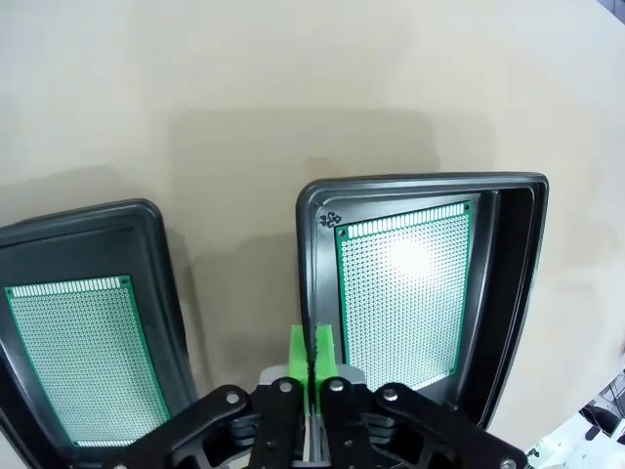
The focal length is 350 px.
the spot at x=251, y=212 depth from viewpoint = 17.2 centimetres
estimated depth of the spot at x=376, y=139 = 18.2 centimetres
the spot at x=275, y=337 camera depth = 19.6 centimetres
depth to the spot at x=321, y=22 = 15.6 centimetres
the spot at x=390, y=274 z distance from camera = 15.7 centimetres
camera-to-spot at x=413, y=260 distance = 15.9 centimetres
